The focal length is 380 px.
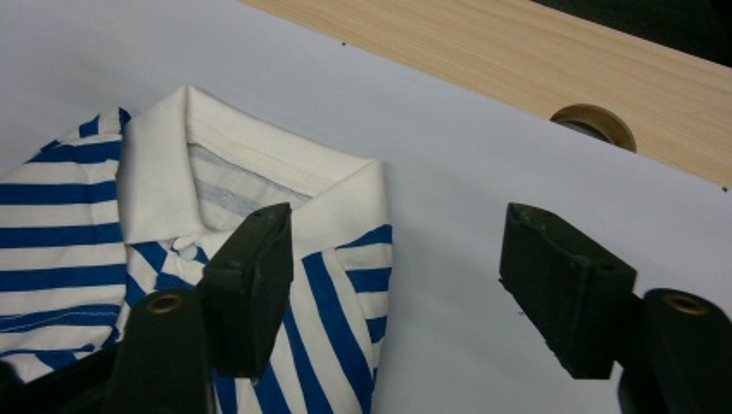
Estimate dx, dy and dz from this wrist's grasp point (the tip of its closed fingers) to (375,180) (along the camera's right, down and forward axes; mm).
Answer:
(-4, -19, 59)

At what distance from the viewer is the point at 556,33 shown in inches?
9.31

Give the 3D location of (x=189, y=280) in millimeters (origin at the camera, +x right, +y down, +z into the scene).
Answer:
(-79, 33, 167)

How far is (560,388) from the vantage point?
0.15 m

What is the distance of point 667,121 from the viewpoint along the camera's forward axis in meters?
0.21

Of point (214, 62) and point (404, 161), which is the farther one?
point (214, 62)

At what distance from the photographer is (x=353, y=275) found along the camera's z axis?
0.15m

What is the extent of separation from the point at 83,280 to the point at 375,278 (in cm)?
13.3

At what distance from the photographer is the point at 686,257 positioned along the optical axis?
0.16 meters

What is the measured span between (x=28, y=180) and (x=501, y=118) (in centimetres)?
22.2

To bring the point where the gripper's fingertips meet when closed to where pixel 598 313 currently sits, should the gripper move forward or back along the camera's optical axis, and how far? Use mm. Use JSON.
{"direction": "back", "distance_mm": 45}

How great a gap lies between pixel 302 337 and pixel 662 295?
11.5cm

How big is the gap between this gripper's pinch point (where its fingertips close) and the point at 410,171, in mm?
76

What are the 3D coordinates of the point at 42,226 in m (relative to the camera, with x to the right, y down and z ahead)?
(-0.143, 0.009, 0.165)

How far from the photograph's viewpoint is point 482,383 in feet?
0.49

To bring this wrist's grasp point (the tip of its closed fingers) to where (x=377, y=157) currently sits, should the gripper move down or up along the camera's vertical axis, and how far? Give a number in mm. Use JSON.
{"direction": "up", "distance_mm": 31}

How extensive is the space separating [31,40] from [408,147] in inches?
9.20

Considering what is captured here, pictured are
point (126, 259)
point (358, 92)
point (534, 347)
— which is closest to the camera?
point (534, 347)

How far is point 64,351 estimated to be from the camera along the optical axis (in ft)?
0.52

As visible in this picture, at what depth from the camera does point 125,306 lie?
0.17 m

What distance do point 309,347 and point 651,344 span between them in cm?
11.0

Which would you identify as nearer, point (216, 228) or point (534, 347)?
point (534, 347)

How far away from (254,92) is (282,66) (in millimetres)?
22

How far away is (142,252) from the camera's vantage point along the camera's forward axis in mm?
173

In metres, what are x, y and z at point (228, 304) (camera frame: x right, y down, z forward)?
(-0.024, 0.017, 0.066)

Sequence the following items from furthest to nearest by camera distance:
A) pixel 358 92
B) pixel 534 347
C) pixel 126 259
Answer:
pixel 358 92 > pixel 126 259 > pixel 534 347

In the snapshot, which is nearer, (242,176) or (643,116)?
(242,176)
